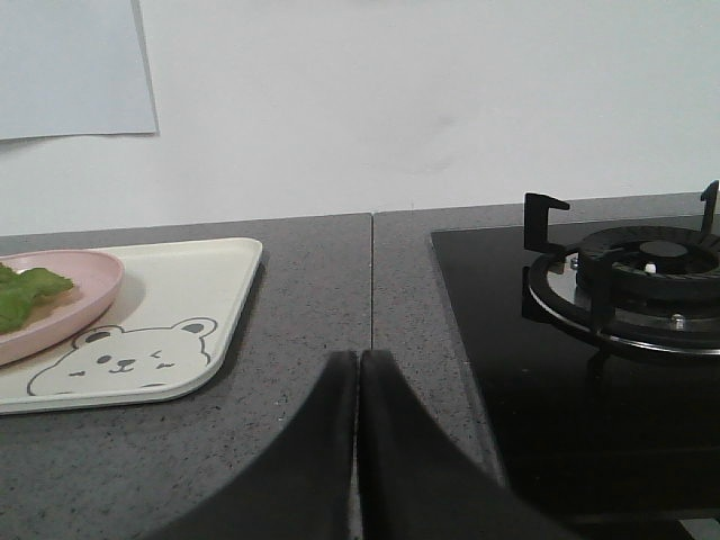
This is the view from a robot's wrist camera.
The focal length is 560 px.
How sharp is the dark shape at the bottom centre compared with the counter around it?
The dark shape is blurry, while the counter around it is fairly sharp.
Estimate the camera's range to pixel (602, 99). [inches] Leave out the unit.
25
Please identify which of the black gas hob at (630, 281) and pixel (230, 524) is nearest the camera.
pixel (230, 524)
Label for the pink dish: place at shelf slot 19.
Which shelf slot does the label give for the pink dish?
The label gives shelf slot 19.
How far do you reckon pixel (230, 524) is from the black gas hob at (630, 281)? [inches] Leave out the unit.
15
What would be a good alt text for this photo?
A kitchen counter with a bear-patterned white board and a pink dish on the left and a black stove on the right.
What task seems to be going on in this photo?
It looks like some kind of kitchen task such as preparing food, but no action is clearly under way.
